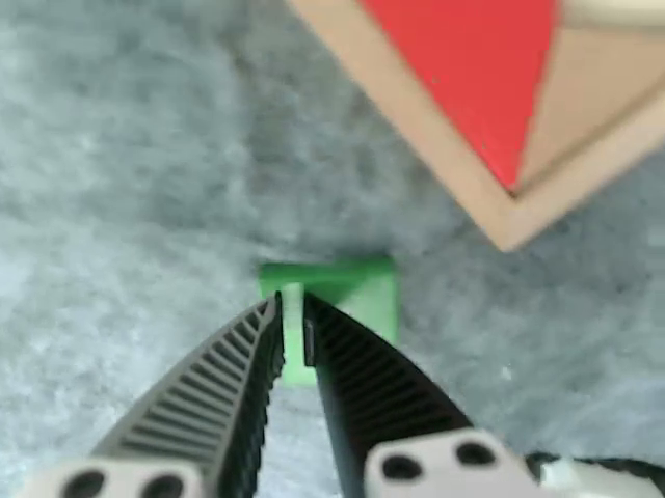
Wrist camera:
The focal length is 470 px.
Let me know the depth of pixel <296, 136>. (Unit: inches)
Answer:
4.2
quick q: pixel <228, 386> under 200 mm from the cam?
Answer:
Yep
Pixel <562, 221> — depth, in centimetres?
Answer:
12.4
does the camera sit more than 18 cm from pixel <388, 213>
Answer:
Nope
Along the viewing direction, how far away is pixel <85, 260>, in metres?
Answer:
0.118
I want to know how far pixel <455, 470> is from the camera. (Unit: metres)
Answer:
0.070
